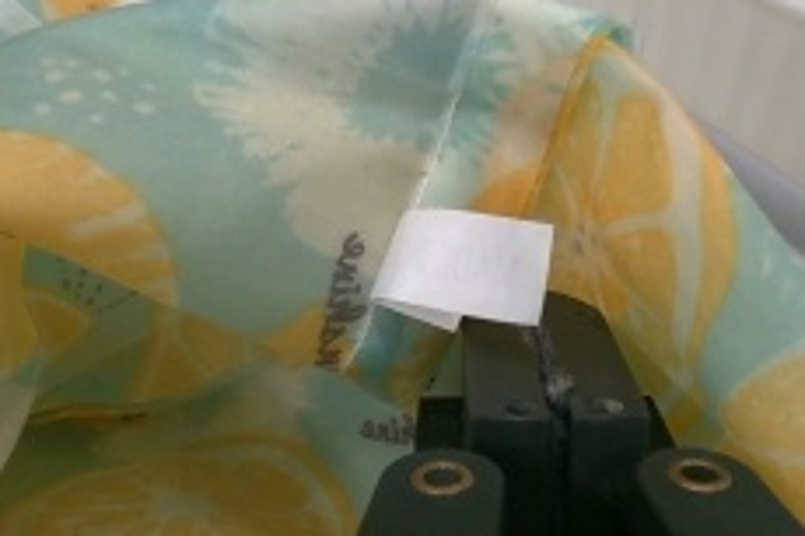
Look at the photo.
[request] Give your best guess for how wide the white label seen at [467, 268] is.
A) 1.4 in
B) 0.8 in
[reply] B)
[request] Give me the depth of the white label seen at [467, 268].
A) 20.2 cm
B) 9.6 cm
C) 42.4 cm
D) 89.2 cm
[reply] B)
